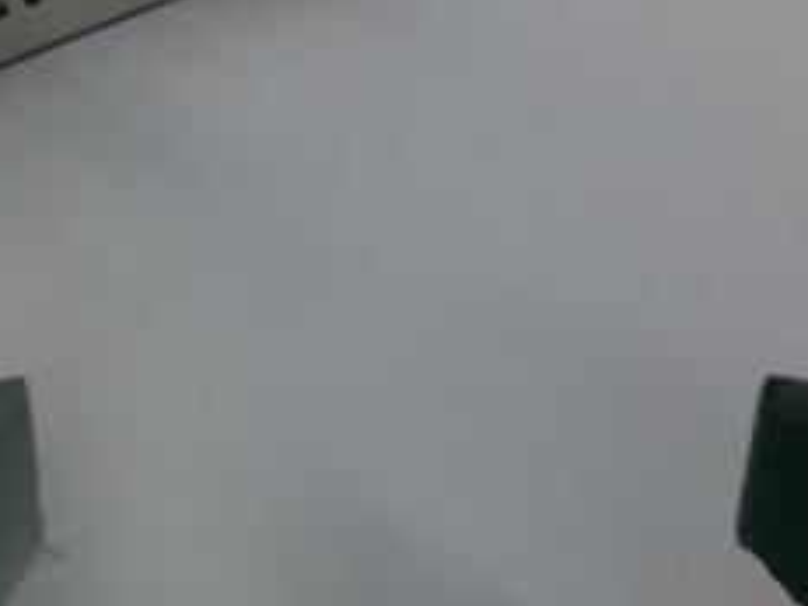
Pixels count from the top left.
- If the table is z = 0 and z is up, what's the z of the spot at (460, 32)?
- ~0.0cm
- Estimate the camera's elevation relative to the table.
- ~14.4cm
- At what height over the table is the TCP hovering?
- ~5.4cm
